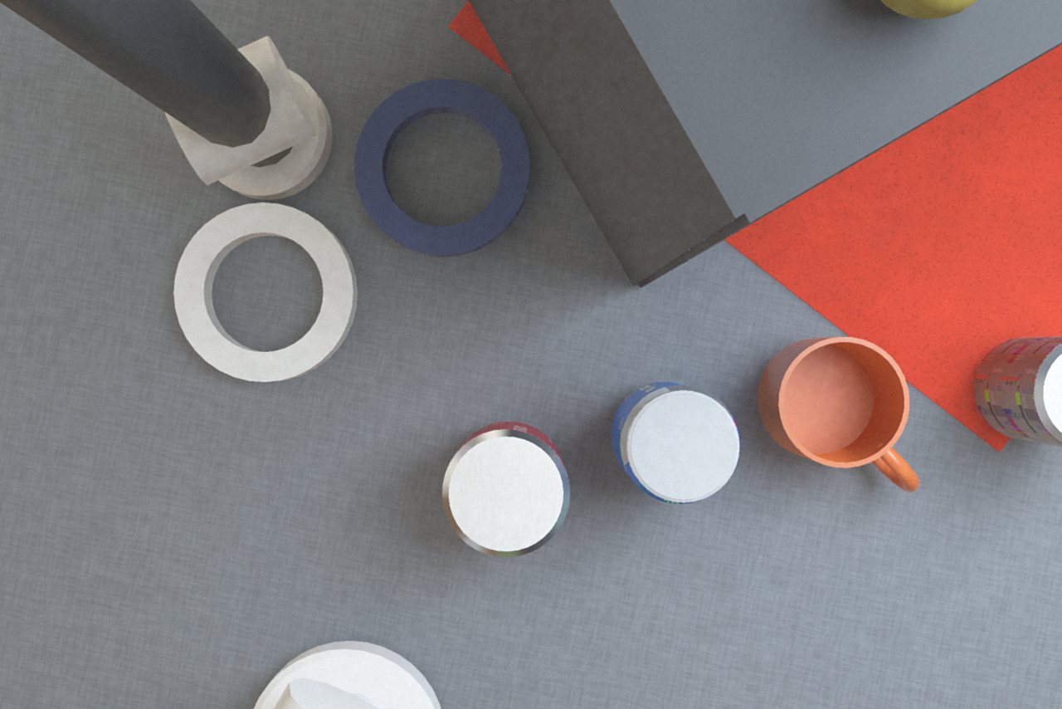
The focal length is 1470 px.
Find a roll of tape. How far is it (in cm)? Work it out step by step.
Location: (205, 268)
Endpoints: (174, 292), (357, 292)
Span in the image = 357 − 174 = 183 px
Actual span ≈ 11.6 cm
Distance = focal length × actual span ÷ span in the image = 1470 × 11.6 ÷ 183 = 93.2 cm
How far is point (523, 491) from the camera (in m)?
0.85
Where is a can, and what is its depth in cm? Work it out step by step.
Location: (506, 490)
Endpoints: (486, 426), (524, 553)
Span in the image = √((524 − 486)² + (553 − 426)²) = 133 px
Actual span ≈ 7.6 cm
Distance = focal length × actual span ÷ span in the image = 1470 × 7.6 ÷ 133 = 84.0 cm
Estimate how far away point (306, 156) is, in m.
0.92
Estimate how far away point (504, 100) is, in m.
0.96
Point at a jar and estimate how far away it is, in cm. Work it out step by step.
Location: (675, 442)
Endpoints: (634, 482), (717, 398)
Span in the image = √((717 − 634)² + (482 − 398)²) = 118 px
Actual span ≈ 6.7 cm
Distance = focal length × actual span ÷ span in the image = 1470 × 6.7 ÷ 118 = 83.5 cm
